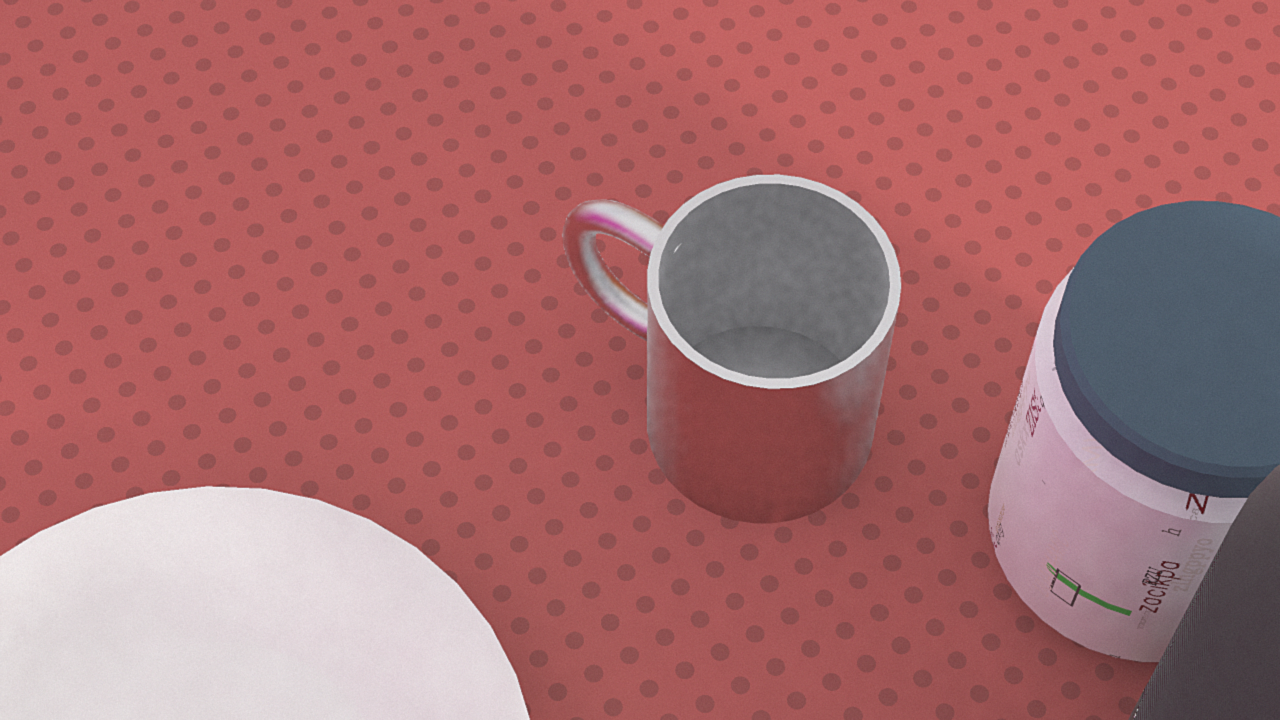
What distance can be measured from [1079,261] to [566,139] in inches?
8.55

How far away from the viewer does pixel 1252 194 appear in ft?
2.343

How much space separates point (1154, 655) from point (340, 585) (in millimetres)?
233

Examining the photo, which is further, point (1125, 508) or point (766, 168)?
point (766, 168)

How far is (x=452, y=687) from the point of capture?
0.611 meters

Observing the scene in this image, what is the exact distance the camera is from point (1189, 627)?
40.9 centimetres

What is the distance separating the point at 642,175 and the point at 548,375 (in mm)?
81

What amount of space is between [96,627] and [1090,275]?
0.972 feet

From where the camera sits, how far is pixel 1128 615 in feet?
1.974

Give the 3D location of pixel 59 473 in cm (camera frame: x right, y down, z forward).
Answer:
(-17.6, 3.4, 66.3)

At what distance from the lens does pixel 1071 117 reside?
730 millimetres

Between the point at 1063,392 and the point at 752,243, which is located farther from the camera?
the point at 752,243

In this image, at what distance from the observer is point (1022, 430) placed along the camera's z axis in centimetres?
59.1

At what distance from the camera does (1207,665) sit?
0.390m

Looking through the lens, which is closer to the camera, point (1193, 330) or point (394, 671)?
point (1193, 330)

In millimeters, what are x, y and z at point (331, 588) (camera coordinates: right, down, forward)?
(-89, 66, 629)

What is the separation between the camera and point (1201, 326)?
0.553m
